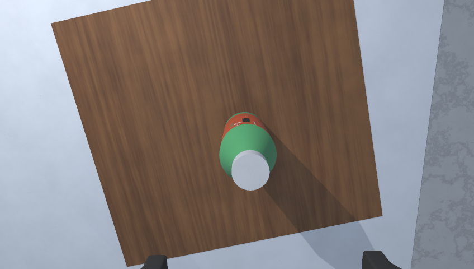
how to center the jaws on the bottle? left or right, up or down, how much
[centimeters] Left: 0.3 centimetres, up: 1.7 centimetres
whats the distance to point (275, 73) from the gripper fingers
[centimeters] 30.4 centimetres
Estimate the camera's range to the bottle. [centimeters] 26.2 centimetres
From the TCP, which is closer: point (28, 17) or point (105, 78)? Point (105, 78)
